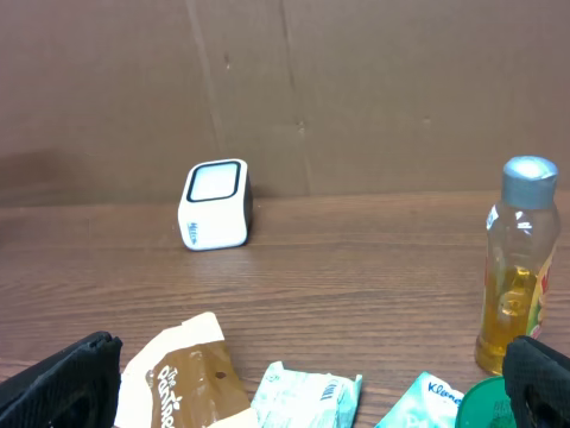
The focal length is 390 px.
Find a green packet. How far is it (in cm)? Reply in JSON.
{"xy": [302, 398], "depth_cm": 27.2}
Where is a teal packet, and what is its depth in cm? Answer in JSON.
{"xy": [425, 409], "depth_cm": 24.6}
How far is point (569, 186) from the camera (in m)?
0.562
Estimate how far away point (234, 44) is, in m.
0.572
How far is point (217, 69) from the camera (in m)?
0.593
